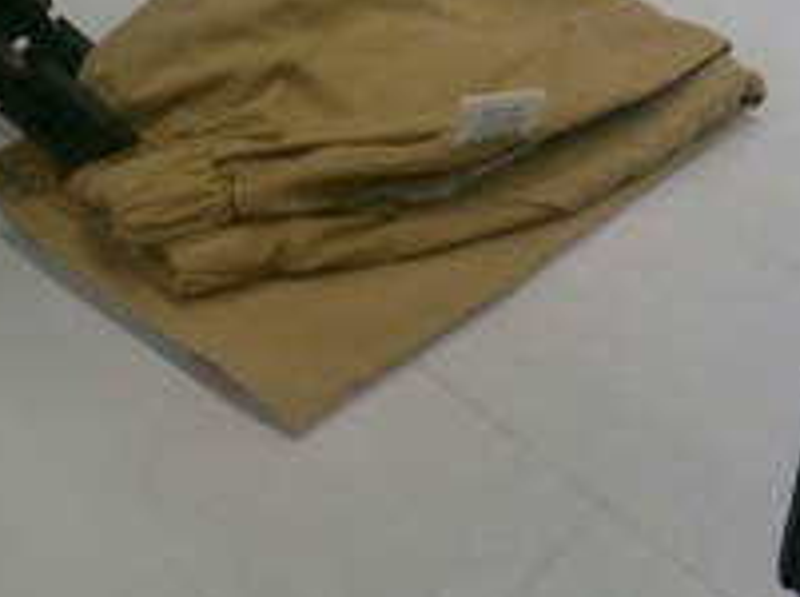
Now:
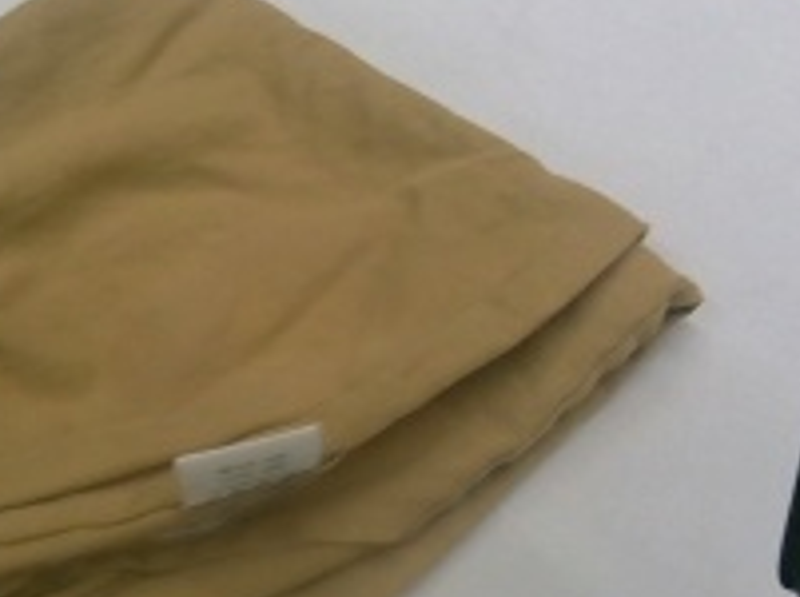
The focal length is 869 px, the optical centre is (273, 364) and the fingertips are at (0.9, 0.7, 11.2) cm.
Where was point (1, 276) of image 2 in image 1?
[300, 45]
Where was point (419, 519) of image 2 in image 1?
[581, 198]
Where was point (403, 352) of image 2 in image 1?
[578, 87]
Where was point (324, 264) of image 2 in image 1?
[510, 61]
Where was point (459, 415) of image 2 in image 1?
[606, 144]
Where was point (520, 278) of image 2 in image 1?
[647, 63]
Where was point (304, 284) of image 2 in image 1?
[497, 70]
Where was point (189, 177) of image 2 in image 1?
[415, 6]
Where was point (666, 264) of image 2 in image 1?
[743, 66]
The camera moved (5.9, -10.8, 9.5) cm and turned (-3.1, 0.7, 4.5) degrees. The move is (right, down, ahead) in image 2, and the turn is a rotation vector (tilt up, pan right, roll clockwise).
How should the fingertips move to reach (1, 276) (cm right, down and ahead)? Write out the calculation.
Match in image 1: (300, 45)
Lens distortion: small
With the camera's turn undone = (300, 45) rotated by (3.1, -0.7, -4.5) degrees = (262, -10)
Parallax in y = -10 - 276 = -286 px
Pixels from centre = -10 - 364 = -374 px
Depth = (focal length * move down - pixels from centre * move ahead) / parallax = (869 * (-10.8) - (-374) * 9.5) / (-286) = (-9385.2 - (-3553)) / (-286) = -5832.2 / (-286) = 20.4 cm
Right of the camera = (x - centre x) * depth / focal length = (1 - 273) * 20.4 / 869 = -6.4 cm
Down from the camera = (y - centre y) * depth / focal length = (276 - 364) * 20.4 / 869 = -2.1 cm
Offset = (right, down, depth) - fingertips = (-6.4, -2.1, 20.4) - (0.9, 0.7, 11.2) = (-7.3, -2.8, 9.2) cm
If I closed now, would that point be between the fingertips? no
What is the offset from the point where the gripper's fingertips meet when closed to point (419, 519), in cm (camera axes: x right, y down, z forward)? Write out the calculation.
Match in image 1: (581, 198)
Lens distortion: small
With the camera's turn undone = (581, 198) rotated by (3.1, -0.7, -4.5) degrees = (557, 126)
Parallax in y = 126 - 519 = -393 px
Pixels from centre = 126 - 364 = -238 px
Depth = (focal length * move down - pixels from centre * move ahead) / parallax = (869 * (-10.8) - (-238) * 9.5) / (-393) = (-9385.2 - (-2261)) / (-393) = -7124.2 / (-393) = 18.1 cm
Right of the camera = (x - centre x) * depth / focal length = (419 - 273) * 18.1 / 869 = 3.0 cm
Down from the camera = (y - centre y) * depth / focal length = (519 - 364) * 18.1 / 869 = 3.2 cm
Offset = (right, down, depth) - fingertips = (3.0, 3.2, 18.1) - (0.9, 0.7, 11.2) = (2.1, 2.5, 6.9) cm
If I closed now, would that point be between the fingertips? no
